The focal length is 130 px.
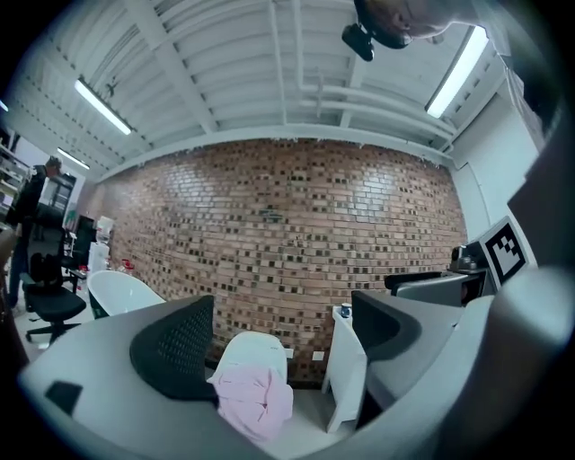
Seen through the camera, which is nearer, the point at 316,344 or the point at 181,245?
the point at 316,344

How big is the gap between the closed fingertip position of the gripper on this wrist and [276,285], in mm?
988

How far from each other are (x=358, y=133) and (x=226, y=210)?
1.606 m

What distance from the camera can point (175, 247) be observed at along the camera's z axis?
1167 mm

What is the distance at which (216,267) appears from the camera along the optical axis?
1.085 meters

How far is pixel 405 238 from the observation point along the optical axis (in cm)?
99.3

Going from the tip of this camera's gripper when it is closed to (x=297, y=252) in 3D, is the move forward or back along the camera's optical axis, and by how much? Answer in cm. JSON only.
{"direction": "forward", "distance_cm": 94.9}

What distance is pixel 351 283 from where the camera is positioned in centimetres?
95.7

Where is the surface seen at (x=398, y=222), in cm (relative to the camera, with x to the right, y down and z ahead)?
(104.4, -4.8, 103.4)

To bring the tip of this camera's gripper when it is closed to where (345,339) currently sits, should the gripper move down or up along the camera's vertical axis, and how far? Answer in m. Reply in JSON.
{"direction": "down", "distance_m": 0.609}

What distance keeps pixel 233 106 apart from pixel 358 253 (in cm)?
221.3

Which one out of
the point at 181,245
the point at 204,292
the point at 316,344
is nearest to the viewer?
the point at 316,344

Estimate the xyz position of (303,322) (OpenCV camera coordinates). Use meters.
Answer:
(0.138, 0.743, 0.916)

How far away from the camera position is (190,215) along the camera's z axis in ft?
4.059

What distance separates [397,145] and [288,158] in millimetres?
1334

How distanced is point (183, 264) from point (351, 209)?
1.658 meters

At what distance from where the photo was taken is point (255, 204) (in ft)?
3.916

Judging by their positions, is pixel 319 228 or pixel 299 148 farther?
pixel 299 148

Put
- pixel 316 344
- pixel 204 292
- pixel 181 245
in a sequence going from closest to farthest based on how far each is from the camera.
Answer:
pixel 316 344
pixel 204 292
pixel 181 245

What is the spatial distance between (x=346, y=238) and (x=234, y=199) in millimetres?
1056

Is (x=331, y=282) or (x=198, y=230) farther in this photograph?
(x=198, y=230)

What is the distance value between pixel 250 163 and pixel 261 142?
31.9 centimetres

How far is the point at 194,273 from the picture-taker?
1086mm

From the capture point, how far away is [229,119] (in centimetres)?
152.3

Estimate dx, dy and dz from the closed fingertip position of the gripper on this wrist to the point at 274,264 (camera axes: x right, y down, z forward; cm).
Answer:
(-9.5, 24.3, 94.0)

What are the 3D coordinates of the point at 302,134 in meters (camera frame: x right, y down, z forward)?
(0.191, -1.053, 1.340)

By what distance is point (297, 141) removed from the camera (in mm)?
1343
